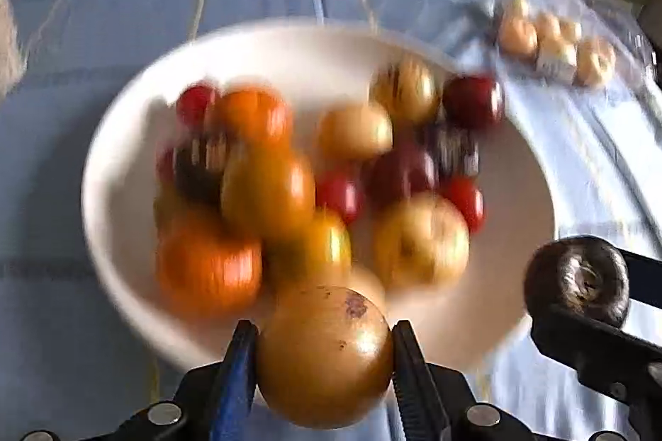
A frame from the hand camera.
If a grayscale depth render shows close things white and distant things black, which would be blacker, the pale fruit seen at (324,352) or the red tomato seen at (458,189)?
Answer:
the red tomato
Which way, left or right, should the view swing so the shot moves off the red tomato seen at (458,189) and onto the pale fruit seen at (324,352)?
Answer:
left
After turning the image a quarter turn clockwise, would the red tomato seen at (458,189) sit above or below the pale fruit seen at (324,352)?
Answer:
below
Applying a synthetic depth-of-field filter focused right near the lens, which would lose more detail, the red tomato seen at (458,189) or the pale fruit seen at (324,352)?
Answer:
the red tomato
